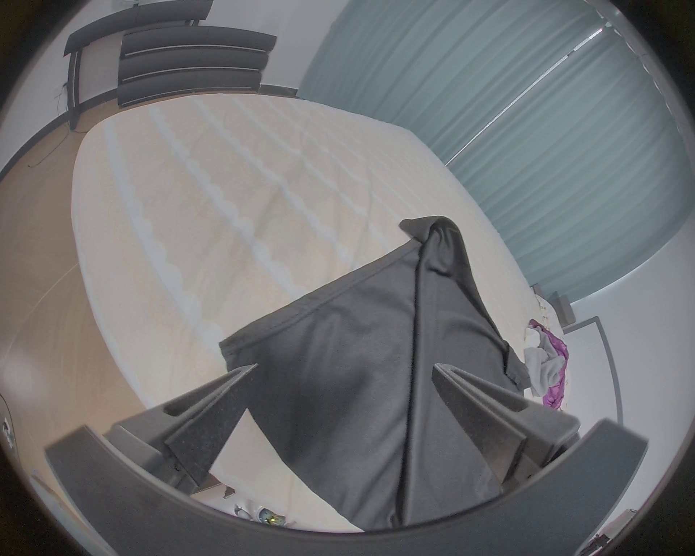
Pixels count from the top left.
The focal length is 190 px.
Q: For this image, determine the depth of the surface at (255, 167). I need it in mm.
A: 197 millimeters, roughly.
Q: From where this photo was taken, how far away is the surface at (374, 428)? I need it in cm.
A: The camera is 13.6 centimeters from the surface at (374, 428).
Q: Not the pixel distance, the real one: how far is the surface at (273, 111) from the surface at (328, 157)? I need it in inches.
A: approx 6.8 inches
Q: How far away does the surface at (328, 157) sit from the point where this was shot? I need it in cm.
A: About 28.9 centimeters from the camera.
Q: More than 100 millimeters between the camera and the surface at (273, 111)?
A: Yes.
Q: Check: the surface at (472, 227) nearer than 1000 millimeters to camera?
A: Yes.
